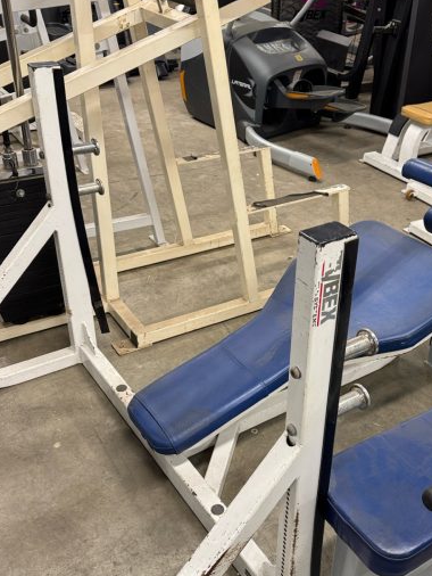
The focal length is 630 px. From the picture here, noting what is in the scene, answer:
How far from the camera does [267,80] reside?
393cm

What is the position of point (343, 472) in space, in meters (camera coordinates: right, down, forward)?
(0.27, 0.39, 1.29)

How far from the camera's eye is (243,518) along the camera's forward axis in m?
1.12

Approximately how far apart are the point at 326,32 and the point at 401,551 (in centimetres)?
459

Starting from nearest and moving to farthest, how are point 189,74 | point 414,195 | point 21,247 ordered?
point 21,247 → point 414,195 → point 189,74

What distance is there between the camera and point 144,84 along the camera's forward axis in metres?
2.64

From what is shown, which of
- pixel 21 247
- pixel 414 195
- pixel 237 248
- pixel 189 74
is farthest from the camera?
pixel 189 74

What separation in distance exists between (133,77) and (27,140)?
3741 mm

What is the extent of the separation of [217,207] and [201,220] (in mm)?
183

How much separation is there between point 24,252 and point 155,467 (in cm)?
78

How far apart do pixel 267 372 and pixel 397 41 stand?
3316 mm

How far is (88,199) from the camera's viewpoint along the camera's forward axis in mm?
3643

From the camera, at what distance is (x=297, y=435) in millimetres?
1107

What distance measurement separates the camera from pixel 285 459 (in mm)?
1121

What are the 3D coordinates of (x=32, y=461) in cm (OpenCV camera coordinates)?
(-56, 53, 193)

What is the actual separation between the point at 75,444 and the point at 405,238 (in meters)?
1.26

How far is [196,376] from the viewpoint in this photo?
1665 mm

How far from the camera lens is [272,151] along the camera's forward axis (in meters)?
3.44

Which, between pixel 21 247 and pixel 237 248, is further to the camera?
pixel 237 248

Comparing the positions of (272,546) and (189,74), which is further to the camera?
(189,74)

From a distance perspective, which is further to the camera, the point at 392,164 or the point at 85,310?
the point at 392,164

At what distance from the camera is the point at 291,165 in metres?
3.20

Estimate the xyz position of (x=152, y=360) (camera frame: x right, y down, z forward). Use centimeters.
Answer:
(-23, 27, 235)
